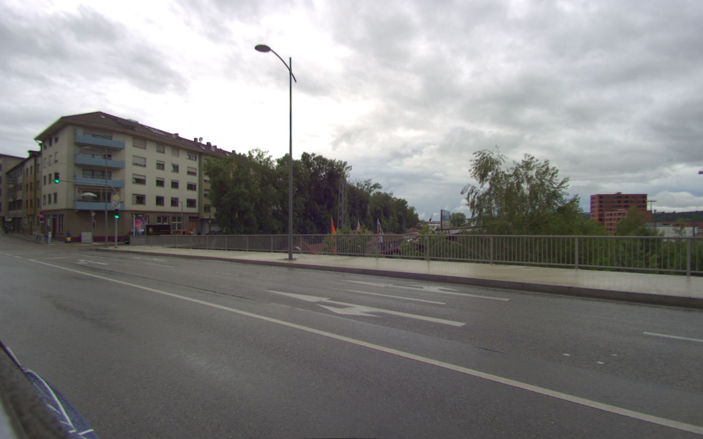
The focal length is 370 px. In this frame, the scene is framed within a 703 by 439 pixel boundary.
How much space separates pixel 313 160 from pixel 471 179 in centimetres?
5621

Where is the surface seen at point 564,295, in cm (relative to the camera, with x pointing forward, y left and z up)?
(837, -499, -171)

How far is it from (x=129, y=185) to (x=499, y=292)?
60116 mm

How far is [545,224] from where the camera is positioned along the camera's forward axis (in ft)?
63.1

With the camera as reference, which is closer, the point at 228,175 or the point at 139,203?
the point at 228,175

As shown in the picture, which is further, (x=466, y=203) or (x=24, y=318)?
(x=466, y=203)

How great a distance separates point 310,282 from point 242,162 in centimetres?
4295

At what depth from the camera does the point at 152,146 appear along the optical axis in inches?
2324

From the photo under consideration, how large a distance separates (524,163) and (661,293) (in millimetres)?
14924

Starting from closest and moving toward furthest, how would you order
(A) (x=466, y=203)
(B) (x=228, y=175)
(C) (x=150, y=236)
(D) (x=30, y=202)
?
1. (A) (x=466, y=203)
2. (B) (x=228, y=175)
3. (C) (x=150, y=236)
4. (D) (x=30, y=202)

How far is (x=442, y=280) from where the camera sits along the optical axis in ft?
36.0

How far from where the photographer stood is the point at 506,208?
62.0ft

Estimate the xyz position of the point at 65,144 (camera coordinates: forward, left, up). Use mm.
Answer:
(50673, 38940, 9978)

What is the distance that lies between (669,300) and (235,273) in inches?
594

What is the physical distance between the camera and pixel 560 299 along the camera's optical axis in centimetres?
837

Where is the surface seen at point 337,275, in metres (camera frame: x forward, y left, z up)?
(13.13, 0.31, -2.00)

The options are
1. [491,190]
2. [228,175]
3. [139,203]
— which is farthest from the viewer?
[139,203]

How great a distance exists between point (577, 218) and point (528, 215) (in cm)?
237

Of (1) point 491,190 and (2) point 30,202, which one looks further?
(2) point 30,202

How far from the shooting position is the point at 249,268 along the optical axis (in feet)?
56.9

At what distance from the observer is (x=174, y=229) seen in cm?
6862

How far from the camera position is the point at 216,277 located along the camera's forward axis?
49.7 ft

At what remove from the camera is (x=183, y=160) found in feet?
219
